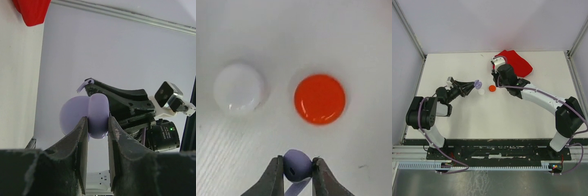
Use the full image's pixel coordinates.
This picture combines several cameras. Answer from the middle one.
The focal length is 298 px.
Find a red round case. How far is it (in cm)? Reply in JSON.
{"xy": [320, 99], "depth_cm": 27.5}
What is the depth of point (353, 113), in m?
0.293
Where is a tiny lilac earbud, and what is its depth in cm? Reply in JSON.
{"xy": [296, 166], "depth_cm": 13.7}
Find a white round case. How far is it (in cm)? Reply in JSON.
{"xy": [240, 88], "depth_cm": 27.6}
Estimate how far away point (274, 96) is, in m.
0.295
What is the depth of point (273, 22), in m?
0.297
